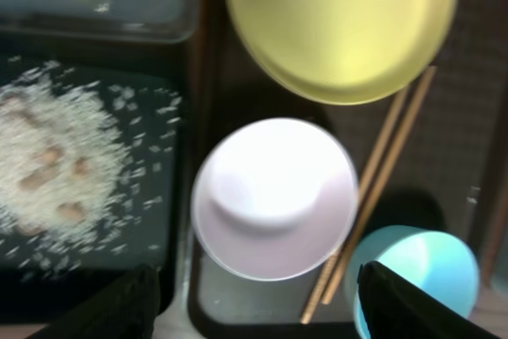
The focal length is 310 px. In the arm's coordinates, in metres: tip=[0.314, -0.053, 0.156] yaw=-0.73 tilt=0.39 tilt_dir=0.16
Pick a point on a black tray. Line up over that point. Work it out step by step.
Black tray: at (239, 307)
Spot straight below the gripper: (211, 189)
Gap right in the image ~ 0.028 m
Gap up in the image ~ -0.120 m
Image right, in the arm's axes = (cos(yaw), sin(yaw)) = (cos(-0.73), sin(-0.73)) = (0.745, -0.667)
Image up, in the arm's axes = (-sin(yaw), cos(yaw)) = (0.667, 0.745)
Move = gap right * image right + gap up * image up = 0.028 * (0.745, -0.667) + (-0.120) * (0.667, 0.745) = (-0.059, -0.108) m
Goal = tip + move = (0.314, -0.053) + (-0.059, -0.108) = (0.255, -0.161) m
Length of the move = sqrt((-0.059)**2 + (-0.108)**2) = 0.123 m
Lined up to begin with (within 0.02 m)? 0.123 >= 0.02, so no
